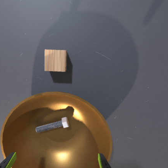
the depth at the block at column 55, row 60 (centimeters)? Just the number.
18.0

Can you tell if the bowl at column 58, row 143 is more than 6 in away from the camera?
yep

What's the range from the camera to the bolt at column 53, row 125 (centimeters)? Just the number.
21.1

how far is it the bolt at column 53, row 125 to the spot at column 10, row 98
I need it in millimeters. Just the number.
89

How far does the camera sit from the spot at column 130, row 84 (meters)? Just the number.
0.225

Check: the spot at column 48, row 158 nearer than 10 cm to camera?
nope

